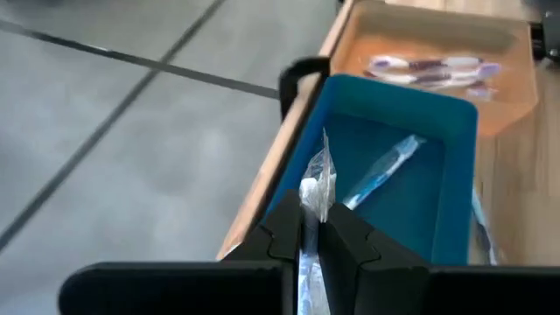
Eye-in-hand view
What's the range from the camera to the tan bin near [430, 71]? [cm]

About 43.5 centimeters.

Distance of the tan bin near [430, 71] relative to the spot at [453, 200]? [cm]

approx 22.1 centimeters

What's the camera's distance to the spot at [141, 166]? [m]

It's 1.466 meters away.

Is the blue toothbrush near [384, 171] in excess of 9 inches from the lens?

yes

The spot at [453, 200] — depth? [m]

It's roughly 0.318 meters from the lens.

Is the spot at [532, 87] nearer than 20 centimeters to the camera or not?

no

